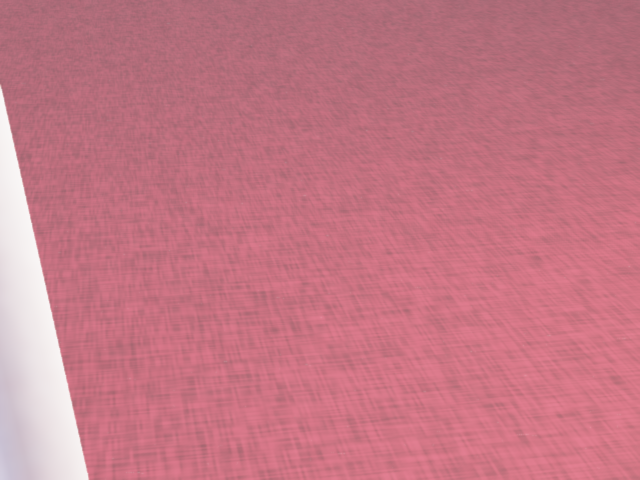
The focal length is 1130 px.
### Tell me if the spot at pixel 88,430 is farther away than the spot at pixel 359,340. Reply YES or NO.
NO

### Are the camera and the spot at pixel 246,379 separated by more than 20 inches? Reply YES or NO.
YES

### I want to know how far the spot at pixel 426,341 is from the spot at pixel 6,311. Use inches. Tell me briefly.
Approximately 31.6 inches.

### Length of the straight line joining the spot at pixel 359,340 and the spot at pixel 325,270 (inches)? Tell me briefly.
Somewhere around 8.1 inches.

